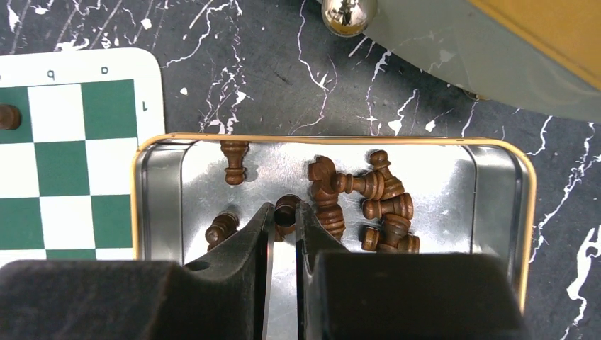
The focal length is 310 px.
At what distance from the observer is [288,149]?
0.189m

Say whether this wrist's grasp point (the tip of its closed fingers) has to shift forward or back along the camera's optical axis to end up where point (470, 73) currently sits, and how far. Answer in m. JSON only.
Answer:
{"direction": "back", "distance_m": 0.021}

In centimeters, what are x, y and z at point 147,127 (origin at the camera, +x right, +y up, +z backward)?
(-9.9, 2.9, -19.7)

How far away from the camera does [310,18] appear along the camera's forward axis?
185mm

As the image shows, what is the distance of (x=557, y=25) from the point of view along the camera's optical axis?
8.4cm

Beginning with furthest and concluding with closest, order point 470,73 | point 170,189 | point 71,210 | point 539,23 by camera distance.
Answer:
point 71,210, point 170,189, point 470,73, point 539,23

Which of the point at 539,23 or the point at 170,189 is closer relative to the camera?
the point at 539,23

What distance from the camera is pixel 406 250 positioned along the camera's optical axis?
17.2 centimetres

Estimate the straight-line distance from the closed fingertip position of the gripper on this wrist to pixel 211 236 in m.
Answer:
0.053

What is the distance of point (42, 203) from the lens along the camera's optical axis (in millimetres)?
208

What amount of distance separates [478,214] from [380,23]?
12.5 centimetres

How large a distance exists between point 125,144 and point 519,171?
0.730 feet

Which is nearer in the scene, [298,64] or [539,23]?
[539,23]

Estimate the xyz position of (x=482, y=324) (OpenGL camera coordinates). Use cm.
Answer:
(1.8, -1.5, -3.0)

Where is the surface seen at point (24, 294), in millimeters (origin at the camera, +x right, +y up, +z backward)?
(-29, -13, -32)

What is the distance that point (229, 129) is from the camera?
0.639 feet

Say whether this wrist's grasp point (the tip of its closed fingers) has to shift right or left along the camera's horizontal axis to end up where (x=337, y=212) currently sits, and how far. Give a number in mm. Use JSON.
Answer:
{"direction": "right", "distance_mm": 29}

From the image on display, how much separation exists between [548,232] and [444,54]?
0.138 m

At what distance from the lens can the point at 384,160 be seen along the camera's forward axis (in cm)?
17.4

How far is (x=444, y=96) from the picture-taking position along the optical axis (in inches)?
7.22

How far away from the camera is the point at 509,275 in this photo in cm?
14.6

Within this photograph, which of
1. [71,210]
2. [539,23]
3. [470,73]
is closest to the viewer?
[539,23]

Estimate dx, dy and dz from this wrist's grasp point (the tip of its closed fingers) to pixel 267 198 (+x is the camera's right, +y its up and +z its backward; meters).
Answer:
(-0.013, 0.002, -0.044)

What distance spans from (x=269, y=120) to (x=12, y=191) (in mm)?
185

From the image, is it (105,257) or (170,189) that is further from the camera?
(105,257)

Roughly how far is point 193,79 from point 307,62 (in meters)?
0.073

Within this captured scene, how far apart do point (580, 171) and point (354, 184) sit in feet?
0.451
